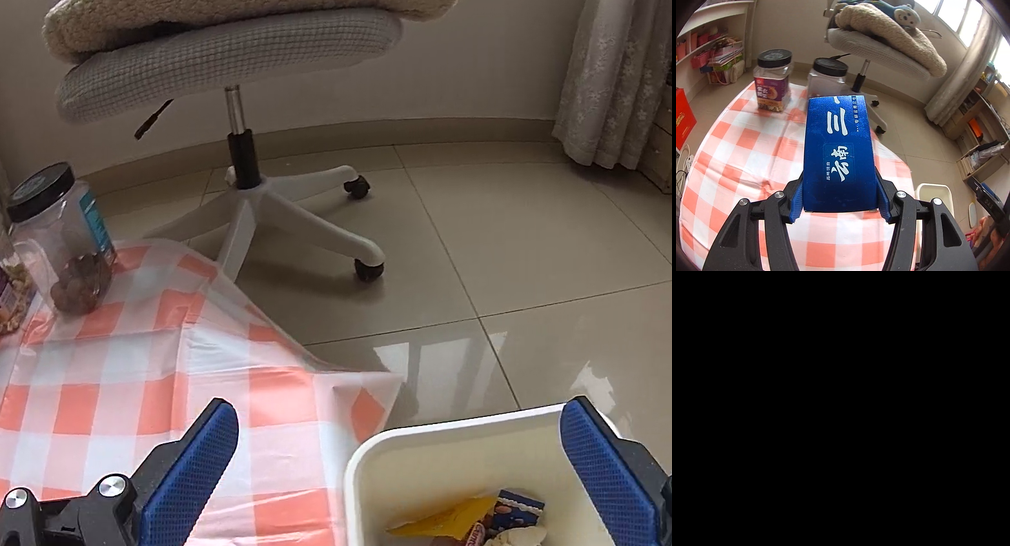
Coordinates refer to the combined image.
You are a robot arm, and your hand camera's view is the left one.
the cloth at [99, 388] range from camera:
337 millimetres.
depth reading for the office chair at [233, 57]:
389 millimetres.
measured depth of the white bin at [360, 490]:
259 millimetres.
distance the white bin at [360, 490] to the office chair at [233, 57]:
438 millimetres.
depth to the point at [183, 407]:
313 millimetres.
foreground pick, the yellow wrapper at [453, 516] vs the point at [447, 364]:
The yellow wrapper at [453, 516].
the point at [416, 232] depth estimate:
902 millimetres.
range to the point at [460, 21]:
1005 millimetres.
